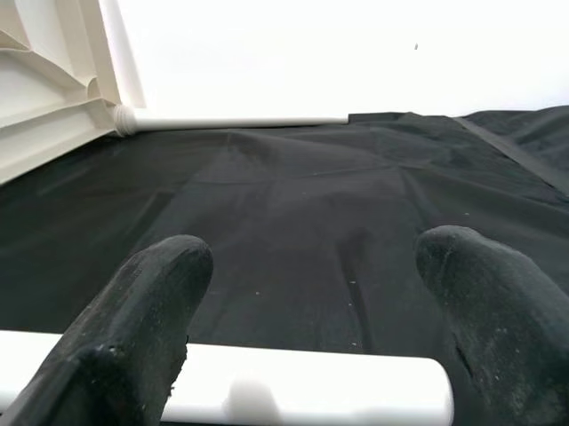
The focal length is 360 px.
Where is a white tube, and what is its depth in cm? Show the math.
Pixel: (131, 120)
Endpoints: (115, 120), (347, 120)
Apparent size = 347 - 115 = 232 px
True size ≈ 38.5 cm
Distance from the camera = focal length · true size / apparent size = 360 · 38.5 / 232 = 59.7 cm
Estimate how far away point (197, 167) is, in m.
0.389
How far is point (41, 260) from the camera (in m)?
0.223
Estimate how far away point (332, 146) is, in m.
0.429
